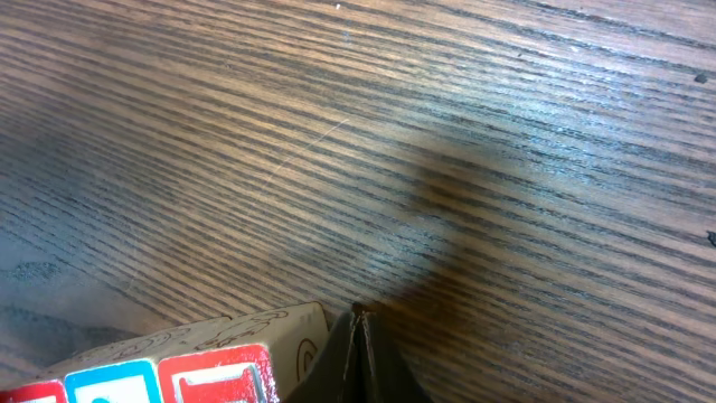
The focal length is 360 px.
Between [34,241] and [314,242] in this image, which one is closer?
[314,242]

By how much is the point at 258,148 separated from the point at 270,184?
0.011 meters

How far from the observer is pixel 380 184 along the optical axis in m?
0.096

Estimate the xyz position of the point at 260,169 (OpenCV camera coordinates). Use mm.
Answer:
(-28, -9, 107)

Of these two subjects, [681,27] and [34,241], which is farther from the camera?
[34,241]

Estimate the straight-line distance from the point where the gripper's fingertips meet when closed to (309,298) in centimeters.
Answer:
1.7

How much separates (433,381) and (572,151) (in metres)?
0.066

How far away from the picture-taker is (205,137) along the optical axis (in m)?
0.112

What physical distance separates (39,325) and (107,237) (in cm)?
4.8

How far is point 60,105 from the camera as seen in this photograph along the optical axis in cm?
13.0

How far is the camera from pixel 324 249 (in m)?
0.101

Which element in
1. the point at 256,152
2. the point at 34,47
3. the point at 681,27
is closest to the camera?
the point at 681,27

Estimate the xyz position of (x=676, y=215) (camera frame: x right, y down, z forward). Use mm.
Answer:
(69, 3, 78)

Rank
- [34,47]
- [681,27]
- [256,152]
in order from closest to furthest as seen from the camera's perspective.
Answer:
[681,27] < [256,152] < [34,47]

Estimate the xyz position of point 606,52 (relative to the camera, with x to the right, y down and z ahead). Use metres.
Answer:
(0.057, -0.033, 0.081)

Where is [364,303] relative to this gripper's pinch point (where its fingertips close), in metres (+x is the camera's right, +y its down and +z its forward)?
(0.003, -0.007, 0.003)

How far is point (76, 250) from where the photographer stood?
5.08 inches

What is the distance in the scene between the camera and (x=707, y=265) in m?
0.076

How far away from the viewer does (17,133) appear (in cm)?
13.7

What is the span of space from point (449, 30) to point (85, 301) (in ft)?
0.486

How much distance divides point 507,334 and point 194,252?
93 millimetres

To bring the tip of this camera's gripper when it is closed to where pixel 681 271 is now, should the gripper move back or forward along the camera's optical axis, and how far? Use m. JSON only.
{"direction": "back", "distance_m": 0.017}

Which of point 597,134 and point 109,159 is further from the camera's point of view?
point 109,159

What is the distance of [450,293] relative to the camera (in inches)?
3.60

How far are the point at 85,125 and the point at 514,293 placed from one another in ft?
0.484

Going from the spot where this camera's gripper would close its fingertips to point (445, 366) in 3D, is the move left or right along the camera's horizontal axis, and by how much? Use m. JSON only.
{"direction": "right", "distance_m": 0.023}

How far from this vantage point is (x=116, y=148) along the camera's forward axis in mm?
123
